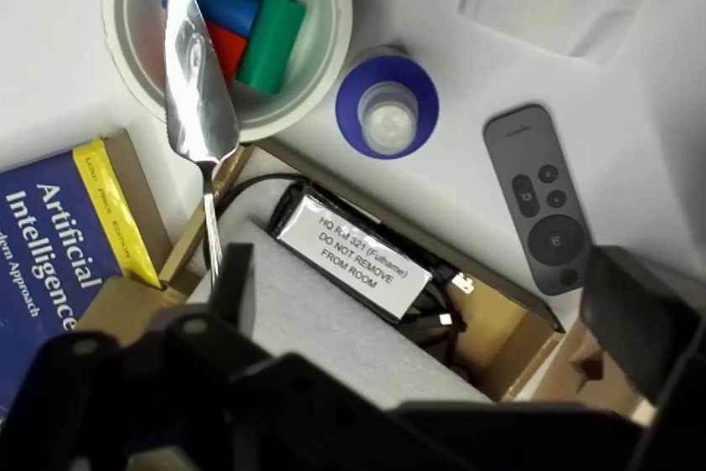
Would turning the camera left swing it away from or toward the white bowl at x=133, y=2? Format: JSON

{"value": "toward"}

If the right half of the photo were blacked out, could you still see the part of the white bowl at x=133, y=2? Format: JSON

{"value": "yes"}

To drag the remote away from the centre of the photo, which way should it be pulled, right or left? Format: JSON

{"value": "right"}

